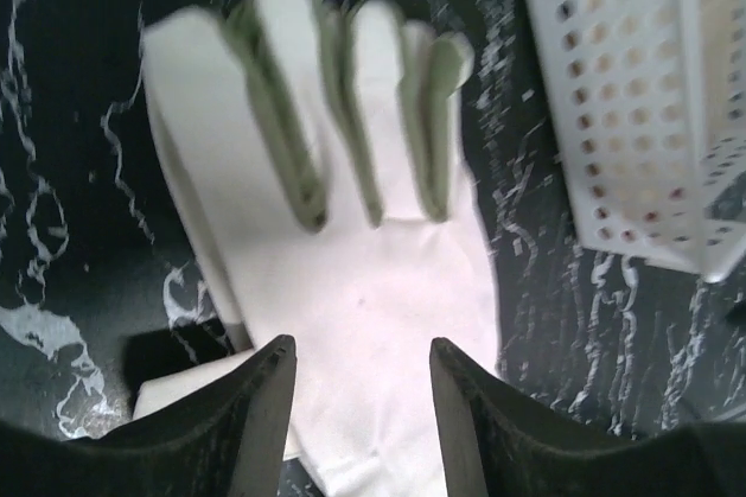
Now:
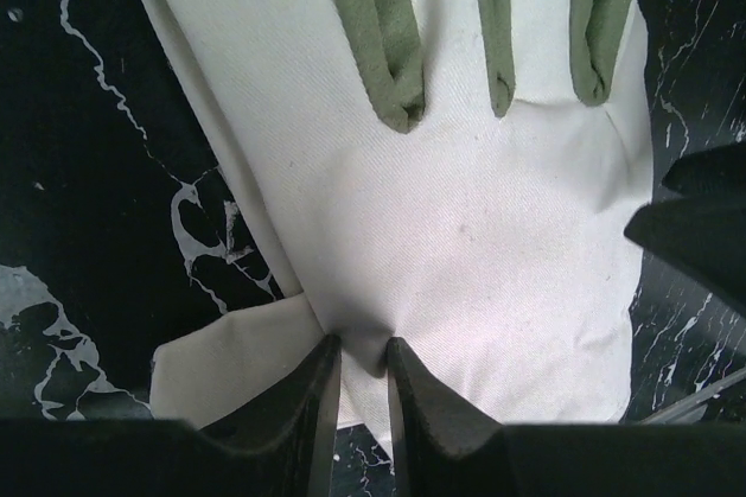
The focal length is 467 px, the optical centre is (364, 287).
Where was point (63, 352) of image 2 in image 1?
[81, 379]
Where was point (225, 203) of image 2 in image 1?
[199, 282]
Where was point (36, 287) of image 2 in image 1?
[72, 331]
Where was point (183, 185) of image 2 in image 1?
[173, 270]
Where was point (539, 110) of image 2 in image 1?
[400, 227]
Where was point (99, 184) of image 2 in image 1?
[121, 268]
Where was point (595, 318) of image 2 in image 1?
hidden
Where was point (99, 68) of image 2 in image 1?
[131, 203]
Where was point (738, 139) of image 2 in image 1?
[574, 250]
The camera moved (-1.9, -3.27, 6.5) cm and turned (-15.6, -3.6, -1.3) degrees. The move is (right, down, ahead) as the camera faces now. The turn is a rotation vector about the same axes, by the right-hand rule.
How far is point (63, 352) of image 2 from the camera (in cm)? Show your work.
In image 1: (81, 379)
Lens distortion: small
With the camera's turn undone = (81, 379) rotated by (15.6, 3.6, 1.3) degrees = (123, 244)
Shift in y = 244 − 352 = -108 px
Pixels from centre = 244 − 287 = -43 px
Depth = (focal length × move down − pixels from centre × move ahead) ÷ shift = (467 × (-3.27) − (-43) × 6.5) ÷ (-108) = (-1527.09 − (-279.5)) ÷ (-108) = -1247.59 ÷ (-108) = 11.6 cm
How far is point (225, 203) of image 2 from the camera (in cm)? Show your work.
In image 1: (199, 282)
Lens distortion: small
With the camera's turn undone = (199, 282) rotated by (15.6, 3.6, 1.3) degrees = (227, 149)
Shift in y = 149 − 203 = -54 px
Pixels from centre = 149 − 287 = -138 px
Depth = (focal length × move down − pixels from centre × move ahead) ÷ shift = (467 × (-3.27) − (-138) × 6.5) ÷ (-54) = (-1527.09 − (-897)) ÷ (-54) = -630.09 ÷ (-54) = 11.7 cm
